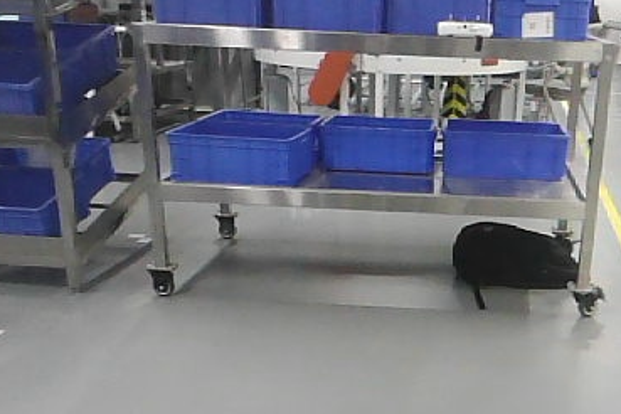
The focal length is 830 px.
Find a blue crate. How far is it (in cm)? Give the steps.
Pixel: (231, 145)
Opposite edges: (170, 144), (316, 150)
Size in the image = √((316 − 170)² + (150 − 144)²) = 146 px
True size ≈ 48.6 cm
Depth = focal length × true size ÷ size in the image = 830 × 48.6 ÷ 146 = 276.3 cm
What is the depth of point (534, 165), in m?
2.874
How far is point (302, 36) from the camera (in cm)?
244.0
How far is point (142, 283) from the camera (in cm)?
283.6
